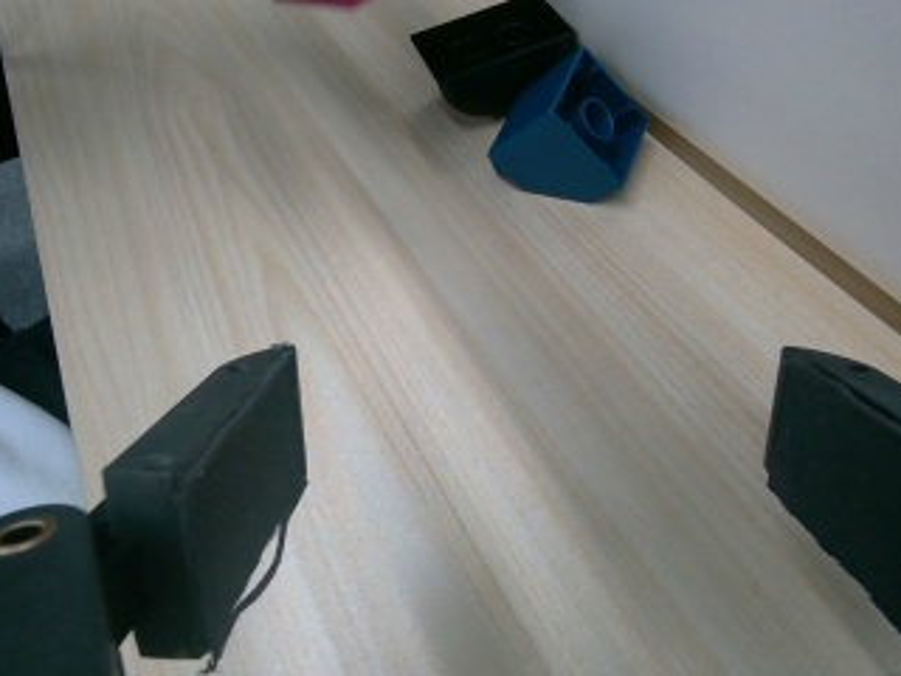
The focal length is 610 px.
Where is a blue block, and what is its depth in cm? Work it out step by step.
Position in the image: (570, 136)
Endpoints: (525, 186), (621, 91)
Size in the image = sqrt((621 - 525)^2 + (186 - 91)^2) = 135 px
Actual size ≈ 4.1 cm
Distance from the camera = focal length * actual size / size in the image = 610 * 4.1 / 135 = 18.5 cm
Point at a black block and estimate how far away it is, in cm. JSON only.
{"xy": [488, 52], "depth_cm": 20.0}
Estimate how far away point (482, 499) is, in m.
0.141
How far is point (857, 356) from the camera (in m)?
0.147
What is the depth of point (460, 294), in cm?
17.5
